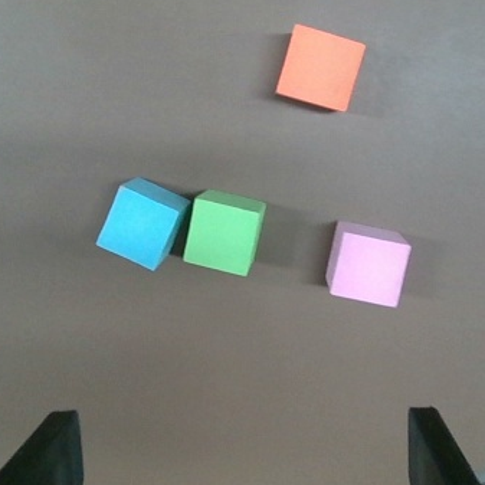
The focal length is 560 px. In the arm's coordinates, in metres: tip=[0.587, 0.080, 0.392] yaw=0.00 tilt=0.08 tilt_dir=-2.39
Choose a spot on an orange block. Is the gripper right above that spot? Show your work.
Orange block: pixel (321, 68)
Where the gripper would land: (291, 205)
Gap right in the image: about 0.029 m
Gap up in the image: about 0.128 m
Image right, in the arm's axes = (cos(yaw), sin(yaw)) = (cos(0.00), sin(0.00)) = (1.000, 0.000)
Image up, in the arm's axes = (-sin(yaw), cos(yaw)) = (0.000, 1.000)
Move = gap right * image right + gap up * image up = 0.029 * (1.000, 0.000) + 0.128 * (0.000, 1.000) = (0.029, 0.128) m
Target = tip + move = (0.587, 0.080) + (0.029, 0.128) = (0.616, 0.208) m
Length of the move = sqrt(0.029^2 + 0.128^2) = 0.131 m
Lined up (within 0.02 m)? 0.131 >= 0.02, so no
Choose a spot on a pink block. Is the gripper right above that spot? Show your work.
Pink block: pixel (369, 266)
Where the gripper would land: (291, 205)
Gap right in the image: about 0.071 m
Gap up in the image: about -0.047 m
Image right, in the arm's axes = (cos(yaw), sin(yaw)) = (cos(0.00), sin(0.00)) = (1.000, 0.000)
Image up, in the arm's axes = (-sin(yaw), cos(yaw)) = (0.000, 1.000)
Move = gap right * image right + gap up * image up = 0.071 * (1.000, 0.000) + (-0.047) * (0.000, 1.000) = (0.071, -0.047) m
Target = tip + move = (0.587, 0.080) + (0.071, -0.047) = (0.658, 0.033) m
Length of the move = sqrt(0.071^2 + (-0.047)^2) = 0.085 m
Lined up (within 0.02 m)? 0.085 >= 0.02, so no
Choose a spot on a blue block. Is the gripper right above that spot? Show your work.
Blue block: pixel (141, 223)
Where the gripper would land: (291, 205)
Gap right in the image: about -0.132 m
Gap up in the image: about -0.005 m
Image right, in the arm's axes = (cos(yaw), sin(yaw)) = (cos(0.00), sin(0.00)) = (1.000, 0.000)
Image up, in the arm's axes = (-sin(yaw), cos(yaw)) = (0.000, 1.000)
Move = gap right * image right + gap up * image up = -0.132 * (1.000, 0.000) + (-0.005) * (0.000, 1.000) = (-0.132, -0.005) m
Target = tip + move = (0.587, 0.080) + (-0.132, -0.005) = (0.455, 0.075) m
Length of the move = sqrt((-0.132)^2 + (-0.005)^2) = 0.132 m
Lined up (within 0.02 m)? 0.132 >= 0.02, so no
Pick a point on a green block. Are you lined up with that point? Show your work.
Green block: pixel (225, 233)
Where the gripper would land: (291, 205)
Gap right in the image: about -0.057 m
Gap up in the image: about -0.015 m
Image right, in the arm's axes = (cos(yaw), sin(yaw)) = (cos(0.00), sin(0.00)) = (1.000, 0.000)
Image up, in the arm's axes = (-sin(yaw), cos(yaw)) = (0.000, 1.000)
Move = gap right * image right + gap up * image up = -0.057 * (1.000, 0.000) + (-0.015) * (0.000, 1.000) = (-0.057, -0.015) m
Target = tip + move = (0.587, 0.080) + (-0.057, -0.015) = (0.530, 0.065) m
Length of the move = sqrt((-0.057)^2 + (-0.015)^2) = 0.059 m
Lined up (within 0.02 m)? 0.059 >= 0.02, so no
